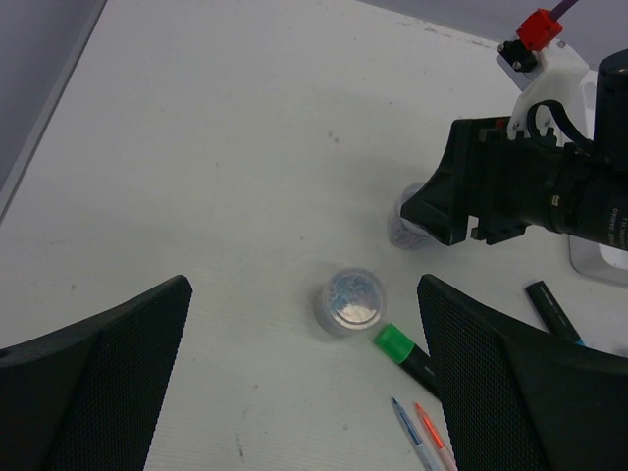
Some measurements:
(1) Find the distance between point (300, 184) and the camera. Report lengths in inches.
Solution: 16.9 in
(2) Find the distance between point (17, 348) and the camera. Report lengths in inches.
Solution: 3.1 in
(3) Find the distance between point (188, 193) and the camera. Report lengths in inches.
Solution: 15.8 in
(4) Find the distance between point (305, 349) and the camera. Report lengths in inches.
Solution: 14.7 in
